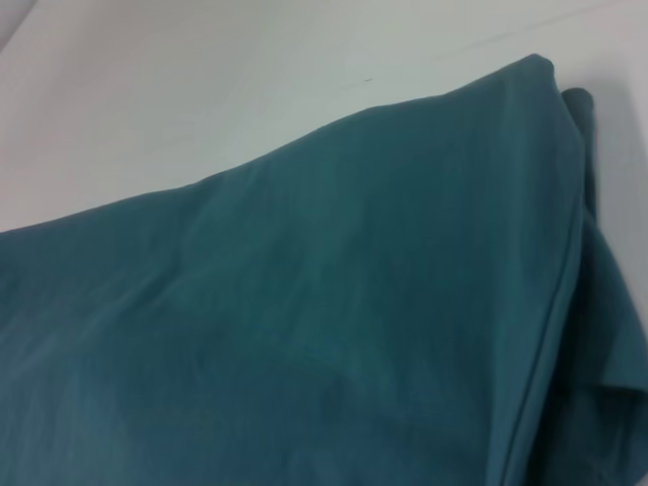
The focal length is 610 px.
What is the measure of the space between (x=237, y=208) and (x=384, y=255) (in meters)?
0.123

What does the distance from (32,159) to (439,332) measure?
50.7 centimetres

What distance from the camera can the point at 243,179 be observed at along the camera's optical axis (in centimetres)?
38.8

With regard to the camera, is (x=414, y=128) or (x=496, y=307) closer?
(x=496, y=307)

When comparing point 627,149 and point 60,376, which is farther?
point 60,376

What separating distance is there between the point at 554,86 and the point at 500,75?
0.110 ft

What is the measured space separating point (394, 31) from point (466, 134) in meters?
0.127

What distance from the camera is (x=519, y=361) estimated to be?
21.9cm

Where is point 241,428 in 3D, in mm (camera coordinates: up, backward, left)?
(-81, -271, 39)

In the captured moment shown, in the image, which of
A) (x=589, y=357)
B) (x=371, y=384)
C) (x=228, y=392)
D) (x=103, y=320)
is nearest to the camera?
(x=589, y=357)

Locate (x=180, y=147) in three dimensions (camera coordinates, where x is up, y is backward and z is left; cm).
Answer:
(7.3, -45.8, 11.1)

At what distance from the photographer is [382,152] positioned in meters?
0.332

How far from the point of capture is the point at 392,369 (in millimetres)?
244

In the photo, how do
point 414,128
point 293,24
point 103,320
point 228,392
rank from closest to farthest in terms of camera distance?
point 228,392, point 414,128, point 103,320, point 293,24

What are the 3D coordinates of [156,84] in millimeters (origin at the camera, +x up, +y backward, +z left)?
(144, -553, 155)

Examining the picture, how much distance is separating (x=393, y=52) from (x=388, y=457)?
0.256m

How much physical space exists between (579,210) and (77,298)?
0.316m

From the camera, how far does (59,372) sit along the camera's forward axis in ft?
1.213

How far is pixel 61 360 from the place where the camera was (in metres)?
0.376

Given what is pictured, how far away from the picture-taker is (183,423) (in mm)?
291

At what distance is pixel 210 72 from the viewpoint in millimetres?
507

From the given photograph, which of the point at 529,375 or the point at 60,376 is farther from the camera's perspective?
the point at 60,376

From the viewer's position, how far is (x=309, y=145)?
1.225 ft
